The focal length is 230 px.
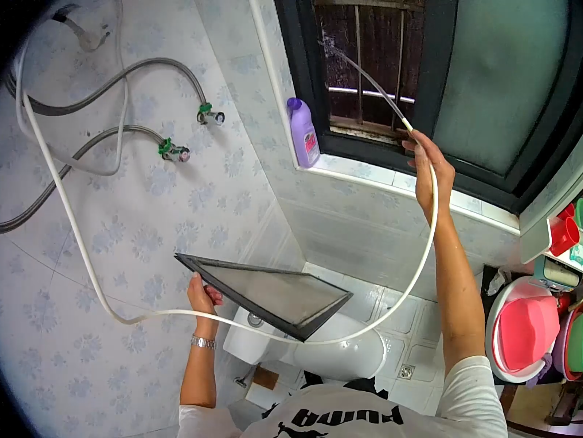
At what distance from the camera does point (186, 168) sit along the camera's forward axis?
1.663ft

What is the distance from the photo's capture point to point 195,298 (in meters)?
0.429

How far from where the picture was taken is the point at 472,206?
0.515m

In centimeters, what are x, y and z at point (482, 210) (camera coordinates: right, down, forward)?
(57.5, -3.2, 49.5)

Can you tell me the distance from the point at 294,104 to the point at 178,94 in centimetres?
29.1

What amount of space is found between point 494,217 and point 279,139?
2.326 ft

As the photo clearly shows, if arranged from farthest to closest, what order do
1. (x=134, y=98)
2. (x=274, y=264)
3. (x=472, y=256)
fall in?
(x=274, y=264) > (x=472, y=256) > (x=134, y=98)

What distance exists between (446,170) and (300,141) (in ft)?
1.385

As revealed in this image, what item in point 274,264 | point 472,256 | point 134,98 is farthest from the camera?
point 274,264

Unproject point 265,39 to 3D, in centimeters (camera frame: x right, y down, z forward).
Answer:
(-6.9, -38.6, 36.6)

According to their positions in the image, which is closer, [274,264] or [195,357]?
[195,357]

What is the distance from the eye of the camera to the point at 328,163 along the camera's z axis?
68.8cm

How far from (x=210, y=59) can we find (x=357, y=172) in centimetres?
52.9

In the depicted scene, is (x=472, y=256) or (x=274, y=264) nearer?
(x=472, y=256)

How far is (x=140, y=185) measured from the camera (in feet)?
1.301

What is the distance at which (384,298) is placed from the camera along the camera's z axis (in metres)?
1.385

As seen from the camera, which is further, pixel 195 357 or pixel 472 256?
pixel 472 256

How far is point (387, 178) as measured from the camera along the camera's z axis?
2.032 feet

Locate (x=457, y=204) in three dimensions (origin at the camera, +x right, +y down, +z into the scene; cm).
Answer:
(49.8, -5.1, 53.9)

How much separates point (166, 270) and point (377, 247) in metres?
0.850

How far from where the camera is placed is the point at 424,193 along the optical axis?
31.2cm

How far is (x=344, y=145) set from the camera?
0.702 m

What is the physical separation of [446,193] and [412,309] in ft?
4.135
